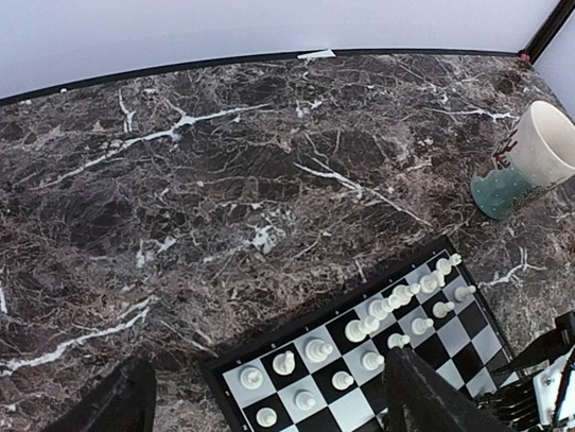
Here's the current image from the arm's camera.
Prompt: From the wrist camera view, is the board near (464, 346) on the gripper's left side? Return a boolean.
Response: false

Prompt: From the wrist camera view, is the mug near (541, 152) on the gripper's left side? Return a boolean.
Response: false

Prompt: How far forward, along the gripper's axis, is the mug near (541, 152) from the tips of the jaws?
Response: 21.7 cm

Prompt: Is the gripper going to be short of the board even after moving 20 cm in the direction it points? Return a boolean.
Response: false

